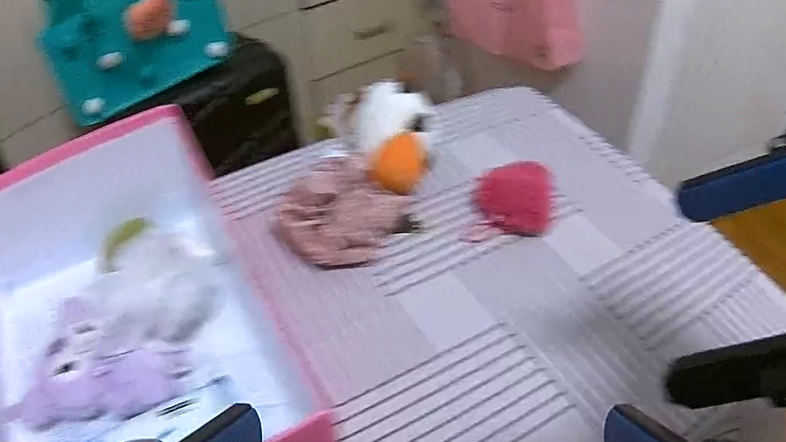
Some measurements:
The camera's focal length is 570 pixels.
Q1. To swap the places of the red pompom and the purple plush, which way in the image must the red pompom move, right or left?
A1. left

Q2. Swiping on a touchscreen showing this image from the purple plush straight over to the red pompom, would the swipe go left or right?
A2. right

